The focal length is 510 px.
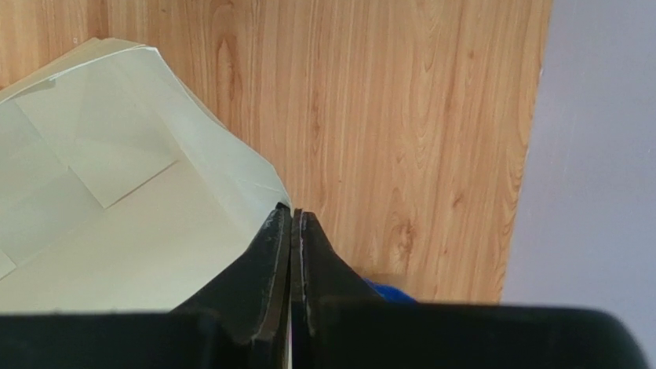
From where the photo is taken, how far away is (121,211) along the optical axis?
14.30 inches

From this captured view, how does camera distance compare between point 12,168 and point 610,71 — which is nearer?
point 12,168

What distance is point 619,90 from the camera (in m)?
0.472

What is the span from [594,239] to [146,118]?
0.427 metres

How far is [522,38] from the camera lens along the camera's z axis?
52.1 centimetres

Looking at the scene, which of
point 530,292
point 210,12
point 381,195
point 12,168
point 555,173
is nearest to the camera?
point 12,168

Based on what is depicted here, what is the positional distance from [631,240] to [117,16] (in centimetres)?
47.2

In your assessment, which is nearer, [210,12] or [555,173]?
[210,12]

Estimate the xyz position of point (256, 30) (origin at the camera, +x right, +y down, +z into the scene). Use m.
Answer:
(-0.056, -0.121, 0.390)

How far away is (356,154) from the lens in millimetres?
468

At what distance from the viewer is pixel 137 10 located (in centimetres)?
34.5

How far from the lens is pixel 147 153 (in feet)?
1.221

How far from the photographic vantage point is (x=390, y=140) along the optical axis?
1.577 feet

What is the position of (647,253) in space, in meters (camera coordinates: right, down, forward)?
(0.278, 0.060, 0.463)

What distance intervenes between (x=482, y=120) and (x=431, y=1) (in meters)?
0.137

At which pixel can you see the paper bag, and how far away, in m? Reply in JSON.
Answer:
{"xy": [66, 188], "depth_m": 0.353}

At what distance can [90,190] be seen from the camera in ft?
1.183

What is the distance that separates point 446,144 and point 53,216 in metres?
0.361
